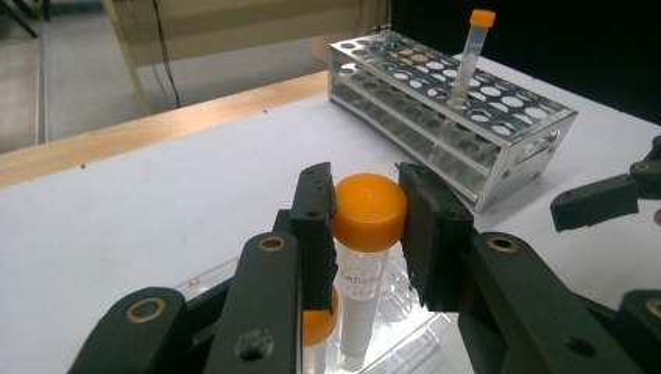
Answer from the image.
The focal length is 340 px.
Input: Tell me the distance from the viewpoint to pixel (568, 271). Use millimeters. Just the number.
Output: 252
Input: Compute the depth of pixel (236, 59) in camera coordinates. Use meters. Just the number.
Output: 2.283
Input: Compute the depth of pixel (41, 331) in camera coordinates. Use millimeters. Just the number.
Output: 207
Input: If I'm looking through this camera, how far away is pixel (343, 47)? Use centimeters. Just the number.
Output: 38.5
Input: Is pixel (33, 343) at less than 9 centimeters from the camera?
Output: no
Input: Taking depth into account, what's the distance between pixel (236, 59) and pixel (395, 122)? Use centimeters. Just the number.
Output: 219.6
